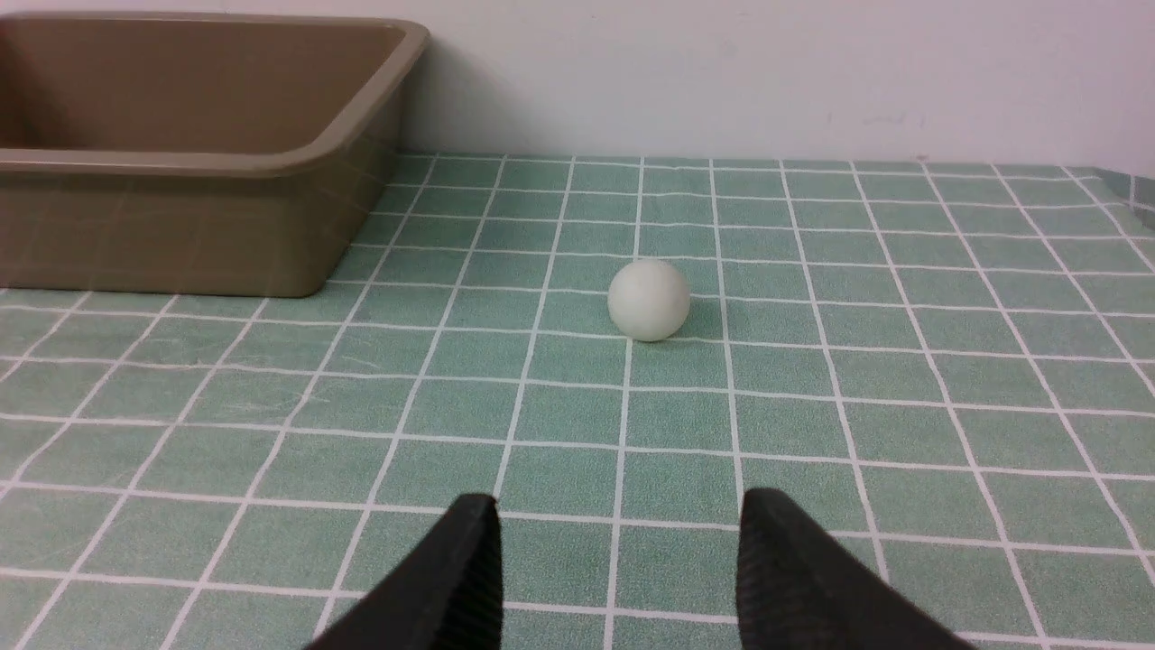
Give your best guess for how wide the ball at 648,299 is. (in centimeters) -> 4.0 cm
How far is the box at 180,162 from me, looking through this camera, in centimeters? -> 36.5 cm
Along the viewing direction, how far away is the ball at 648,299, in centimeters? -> 38.9 cm
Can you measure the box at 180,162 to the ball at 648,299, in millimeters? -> 219 mm
